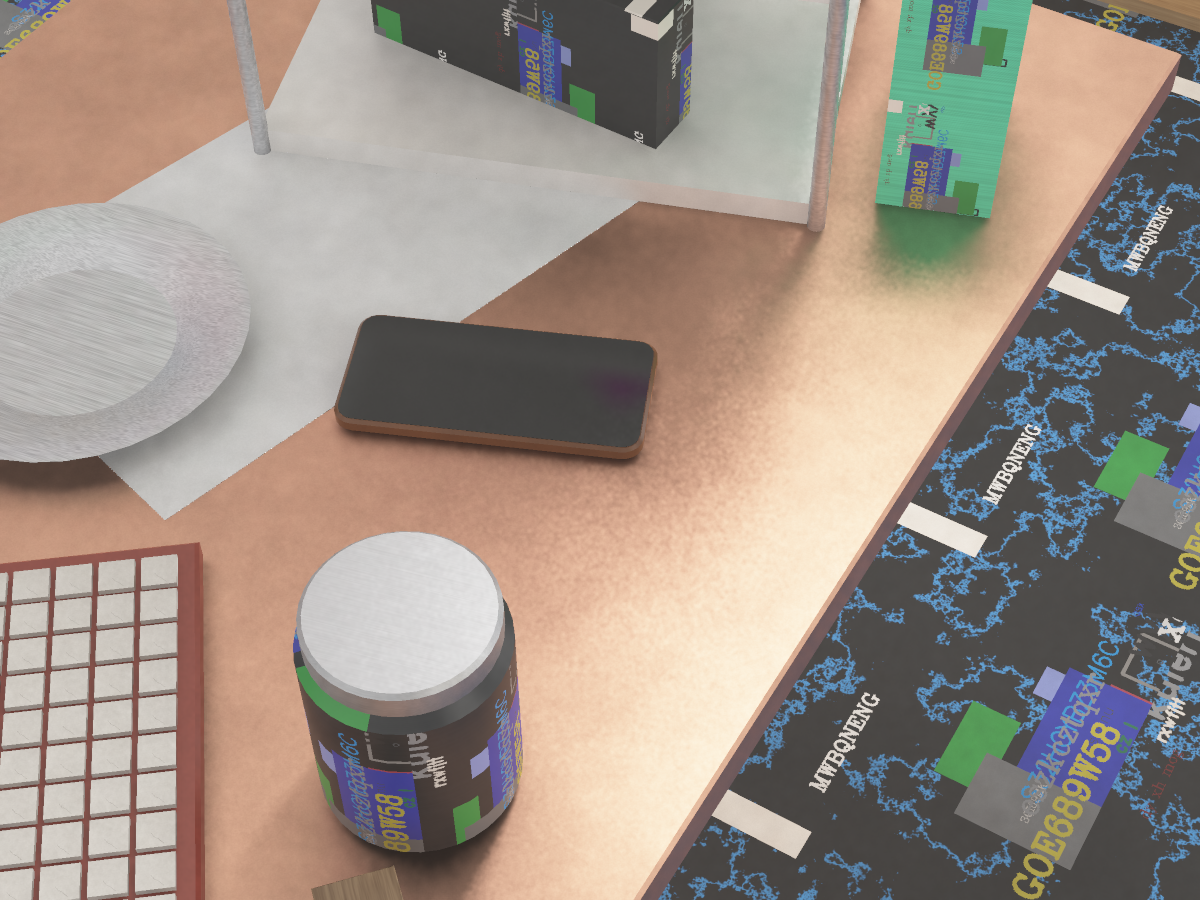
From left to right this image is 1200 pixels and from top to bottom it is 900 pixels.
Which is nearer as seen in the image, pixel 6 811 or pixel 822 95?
pixel 6 811

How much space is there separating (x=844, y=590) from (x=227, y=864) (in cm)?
30.5

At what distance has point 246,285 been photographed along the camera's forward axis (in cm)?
101.8

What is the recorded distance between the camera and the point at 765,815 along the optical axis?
165.4 cm

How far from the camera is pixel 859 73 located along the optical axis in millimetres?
1146

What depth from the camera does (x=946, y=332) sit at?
101.5 centimetres

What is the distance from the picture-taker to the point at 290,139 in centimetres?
109.7

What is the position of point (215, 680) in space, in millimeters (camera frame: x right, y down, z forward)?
(-170, 102, 882)

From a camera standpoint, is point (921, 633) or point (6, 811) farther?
point (921, 633)

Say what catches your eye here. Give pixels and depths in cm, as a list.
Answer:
- phone [498, 386]: 98.2 cm

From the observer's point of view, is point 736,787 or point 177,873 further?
point 736,787

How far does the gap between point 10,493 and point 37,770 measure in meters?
0.169

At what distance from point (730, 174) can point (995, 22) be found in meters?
0.168

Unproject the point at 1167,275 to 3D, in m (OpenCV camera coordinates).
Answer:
(0.584, -0.180, 2.054)

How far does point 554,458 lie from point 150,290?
0.238 metres

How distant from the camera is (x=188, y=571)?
90.4cm

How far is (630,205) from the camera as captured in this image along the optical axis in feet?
3.530

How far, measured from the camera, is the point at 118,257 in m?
1.043
